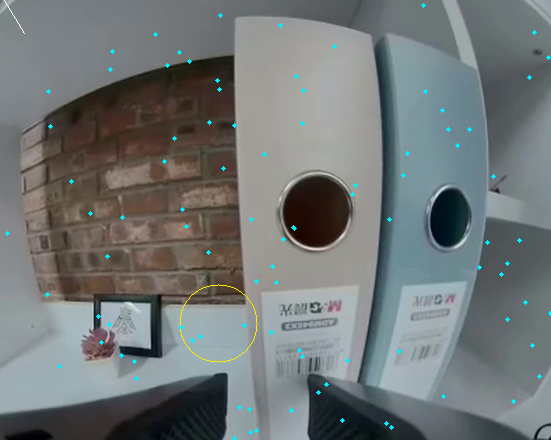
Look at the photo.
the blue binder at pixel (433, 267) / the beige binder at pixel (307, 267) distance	5.8cm
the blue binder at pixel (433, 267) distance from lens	8.2cm
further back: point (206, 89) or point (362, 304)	point (206, 89)
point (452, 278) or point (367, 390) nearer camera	point (367, 390)
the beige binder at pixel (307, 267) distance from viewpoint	8.1cm
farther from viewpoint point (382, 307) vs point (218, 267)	point (218, 267)
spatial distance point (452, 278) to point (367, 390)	6.6cm
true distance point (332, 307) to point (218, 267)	35.7cm
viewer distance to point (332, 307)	8.4cm
